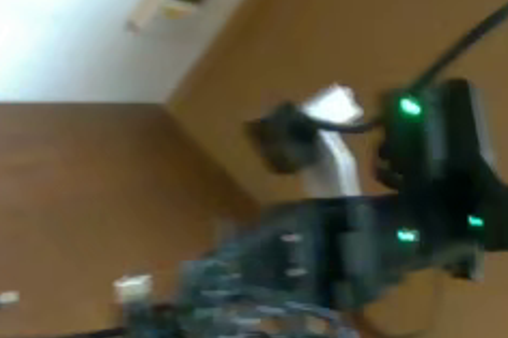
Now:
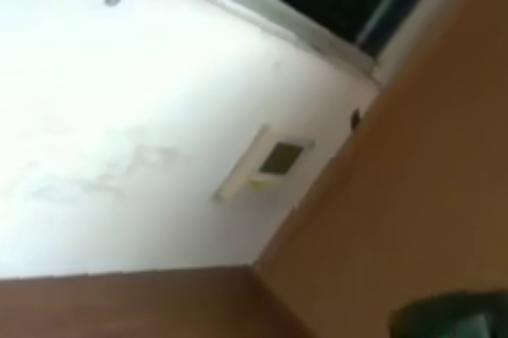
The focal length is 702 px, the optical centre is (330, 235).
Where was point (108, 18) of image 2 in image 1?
out of view
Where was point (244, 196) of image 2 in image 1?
[158, 26]
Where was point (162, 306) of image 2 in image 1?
[74, 138]
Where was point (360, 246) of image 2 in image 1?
[277, 85]
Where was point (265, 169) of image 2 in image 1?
out of view
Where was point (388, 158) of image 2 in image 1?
out of view
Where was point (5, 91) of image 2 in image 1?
out of view
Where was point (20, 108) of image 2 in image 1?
out of view
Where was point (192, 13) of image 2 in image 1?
out of view
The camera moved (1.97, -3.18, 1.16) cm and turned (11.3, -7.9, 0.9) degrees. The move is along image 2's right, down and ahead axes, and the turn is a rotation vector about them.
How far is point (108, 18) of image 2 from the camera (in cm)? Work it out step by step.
Same point in image 1: out of view, so can't triangulate
Depth ≈ 60.1 cm
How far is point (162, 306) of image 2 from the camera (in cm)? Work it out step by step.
Same point in image 1: (74, 138)
Lens distortion: small
With the camera's turn undone = (74, 138) rotated by (-11.3, 7.9, -0.9) degrees = (180, 281)
Disparity in y = 281 − 306 = -25 px
Pixels from centre = 281 − 235 = 46 px
Depth = (focal length × move down − pixels from centre × move ahead) / disparity = (702 × (-3.18) − 46 × 1.16) / (-25) = (-2232.36 − 53.36) / (-25) = -2285.72 / (-25) = 91.4 cm
